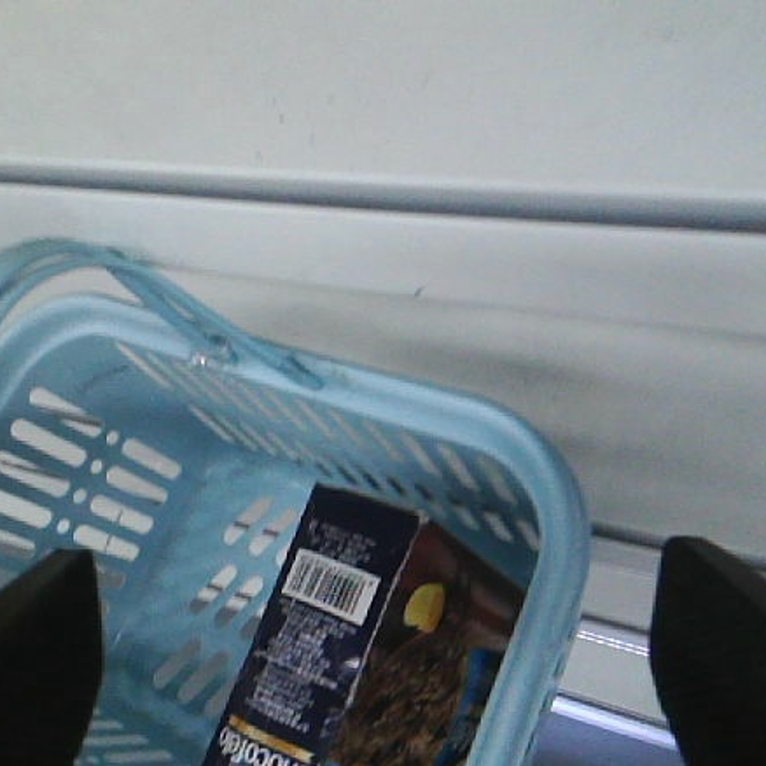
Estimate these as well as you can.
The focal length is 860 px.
**Question:** Report the depth value at the basket. (Unit: inches) Return JSON.
**Answer:** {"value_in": 17.9}

**Question:** What direction, left or right, puts the gripper in line with the basket? Return JSON.
**Answer:** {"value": "left"}

